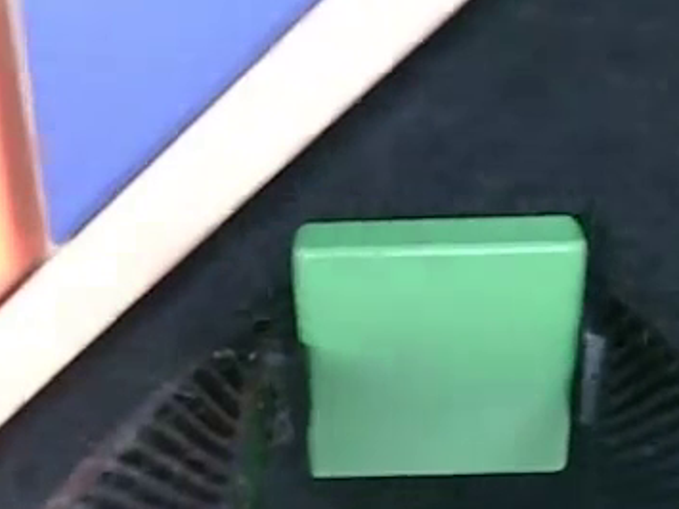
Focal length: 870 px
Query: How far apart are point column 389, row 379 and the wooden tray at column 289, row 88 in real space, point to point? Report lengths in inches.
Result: About 1.8 in.
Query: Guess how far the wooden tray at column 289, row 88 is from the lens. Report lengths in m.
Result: The depth is 0.121 m.
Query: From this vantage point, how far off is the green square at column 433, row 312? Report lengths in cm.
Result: Its depth is about 12.5 cm.
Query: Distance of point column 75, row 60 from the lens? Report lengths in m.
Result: Depth: 0.123 m.
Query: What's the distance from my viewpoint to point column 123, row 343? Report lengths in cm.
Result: Looks like 14.5 cm.
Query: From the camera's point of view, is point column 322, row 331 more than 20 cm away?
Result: no
